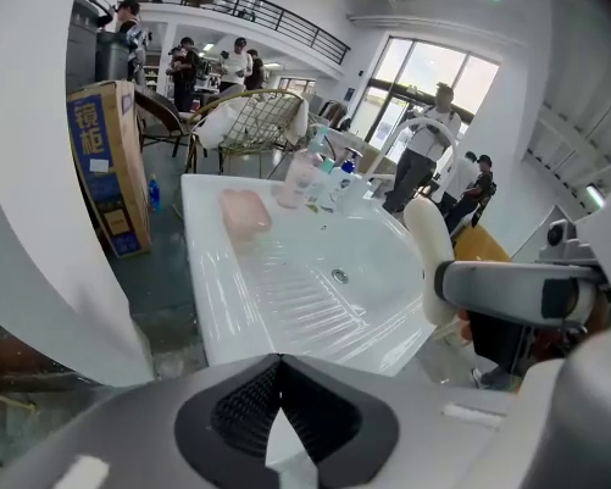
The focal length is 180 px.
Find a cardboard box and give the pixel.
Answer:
(107,172)

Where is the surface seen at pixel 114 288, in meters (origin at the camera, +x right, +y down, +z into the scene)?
(-0.583, 0.122, 0.376)

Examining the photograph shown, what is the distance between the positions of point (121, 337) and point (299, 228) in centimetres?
61.1

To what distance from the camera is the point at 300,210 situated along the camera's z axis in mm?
480

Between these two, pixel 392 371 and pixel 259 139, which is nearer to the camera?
pixel 392 371

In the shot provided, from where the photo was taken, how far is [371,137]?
5.70 m

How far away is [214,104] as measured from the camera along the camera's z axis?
0.53 meters

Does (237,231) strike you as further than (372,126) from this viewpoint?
No

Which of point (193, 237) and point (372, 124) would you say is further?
point (372, 124)

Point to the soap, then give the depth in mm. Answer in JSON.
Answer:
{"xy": [245, 214], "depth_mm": 328}

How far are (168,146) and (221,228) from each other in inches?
89.13

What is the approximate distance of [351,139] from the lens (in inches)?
50.45

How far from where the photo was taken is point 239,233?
31.5cm

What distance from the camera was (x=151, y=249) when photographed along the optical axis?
703 mm

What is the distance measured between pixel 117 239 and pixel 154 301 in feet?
1.03

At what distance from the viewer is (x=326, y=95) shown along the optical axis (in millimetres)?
4605

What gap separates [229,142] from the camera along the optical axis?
68.1cm

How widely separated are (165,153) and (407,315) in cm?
234.4

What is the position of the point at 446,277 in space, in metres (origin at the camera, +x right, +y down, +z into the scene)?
(0.083, 0.017, 0.096)
